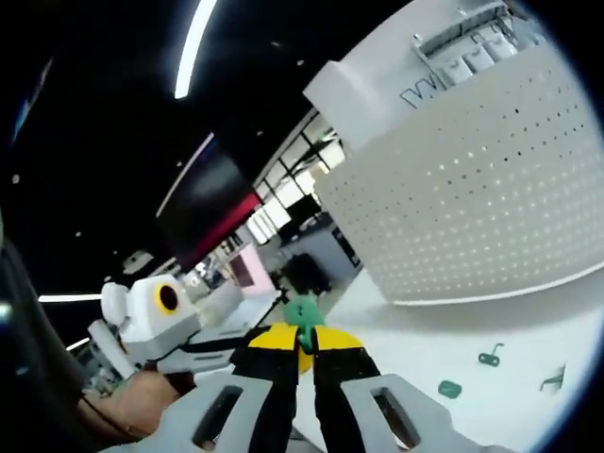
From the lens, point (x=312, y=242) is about 2637 millimetres away.
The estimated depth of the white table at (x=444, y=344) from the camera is 263 millimetres.
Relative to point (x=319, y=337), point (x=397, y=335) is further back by 281 millimetres.
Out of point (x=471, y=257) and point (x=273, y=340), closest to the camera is point (x=273, y=340).
